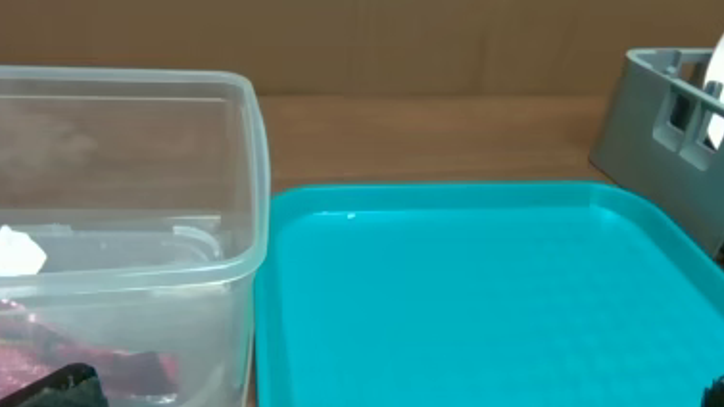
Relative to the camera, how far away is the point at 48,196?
388 millimetres

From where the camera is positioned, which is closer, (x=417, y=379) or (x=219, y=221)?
(x=417, y=379)

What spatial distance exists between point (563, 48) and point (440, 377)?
452 millimetres

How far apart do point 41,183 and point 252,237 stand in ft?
0.662

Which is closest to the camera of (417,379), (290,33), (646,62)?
(417,379)

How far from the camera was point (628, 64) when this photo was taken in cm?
50.3

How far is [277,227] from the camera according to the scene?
0.414 metres

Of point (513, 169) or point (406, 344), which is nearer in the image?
point (406, 344)

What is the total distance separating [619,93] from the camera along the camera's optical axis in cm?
51.7

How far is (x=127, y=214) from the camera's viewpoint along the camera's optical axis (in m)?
0.401

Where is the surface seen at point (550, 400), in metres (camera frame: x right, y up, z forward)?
(0.096, -0.100, 0.316)

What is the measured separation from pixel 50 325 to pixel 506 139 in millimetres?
440

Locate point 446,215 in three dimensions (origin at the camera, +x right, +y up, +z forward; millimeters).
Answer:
(62, -9, 450)

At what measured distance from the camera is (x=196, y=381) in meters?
0.247

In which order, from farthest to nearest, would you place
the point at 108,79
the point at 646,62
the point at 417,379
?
the point at 646,62 > the point at 108,79 > the point at 417,379

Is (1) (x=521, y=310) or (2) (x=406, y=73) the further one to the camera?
(2) (x=406, y=73)

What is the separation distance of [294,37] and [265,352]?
0.352 m

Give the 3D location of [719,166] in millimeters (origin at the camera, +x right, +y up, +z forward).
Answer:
(257, 27, 428)

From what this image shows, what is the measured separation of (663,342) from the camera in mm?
357

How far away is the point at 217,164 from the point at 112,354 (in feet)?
0.577

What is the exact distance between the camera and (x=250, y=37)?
578mm

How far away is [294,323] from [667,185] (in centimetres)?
31.2

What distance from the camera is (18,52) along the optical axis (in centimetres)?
54.8
